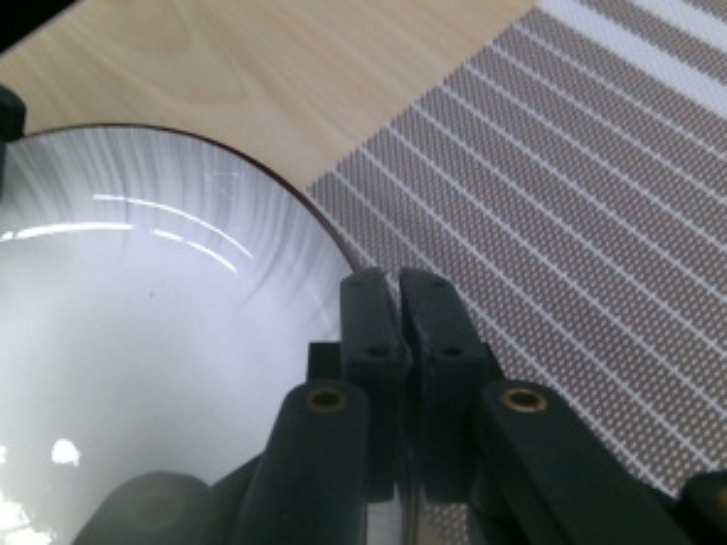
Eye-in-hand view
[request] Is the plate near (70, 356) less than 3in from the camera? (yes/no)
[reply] No
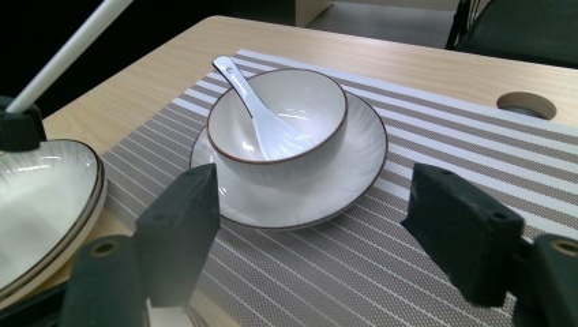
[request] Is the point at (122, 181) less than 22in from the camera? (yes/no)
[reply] Yes
